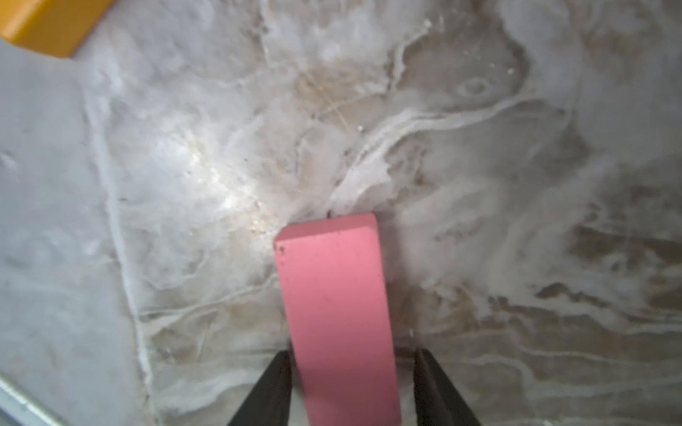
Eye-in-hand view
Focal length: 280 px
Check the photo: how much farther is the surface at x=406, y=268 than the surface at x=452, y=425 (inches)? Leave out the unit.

1

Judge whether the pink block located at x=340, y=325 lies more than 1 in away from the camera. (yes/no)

yes

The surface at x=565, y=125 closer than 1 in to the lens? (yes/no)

no

